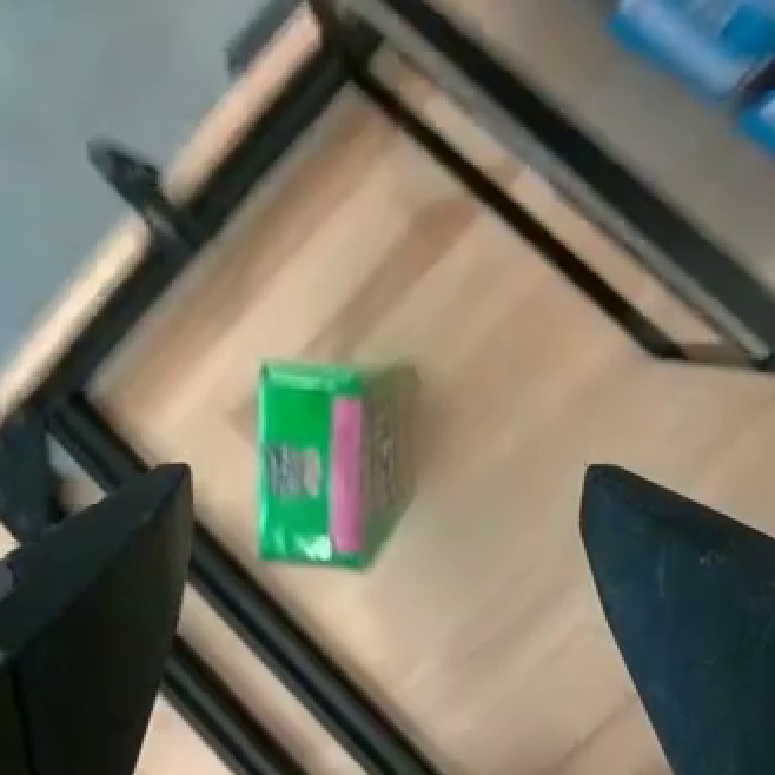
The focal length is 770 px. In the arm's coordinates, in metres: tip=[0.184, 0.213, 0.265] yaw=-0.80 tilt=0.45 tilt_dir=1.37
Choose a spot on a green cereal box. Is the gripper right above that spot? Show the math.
Green cereal box: at (335, 493)
Where the gripper would land: (498, 417)
Gap right in the image ≈ -0.048 m
Gap up in the image ≈ -0.021 m
Image right, in the arm's axes = (cos(yaw), sin(yaw)) = (cos(-0.80), sin(-0.80)) = (0.697, -0.717)
Image up, in the arm's axes = (-sin(yaw), cos(yaw)) = (0.717, 0.697)
Move = gap right × image right + gap up × image up = -0.048 × (0.697, -0.717) + (-0.021) × (0.717, 0.697) = (-0.049, 0.020) m
New position = tip + move = (0.184, 0.213) + (-0.049, 0.020) = (0.135, 0.233) m
Length of the move = √((-0.049)² + 0.020²) = 0.053 m
Lined up (within 0.02 m)? 0.053 ≥ 0.02, so no
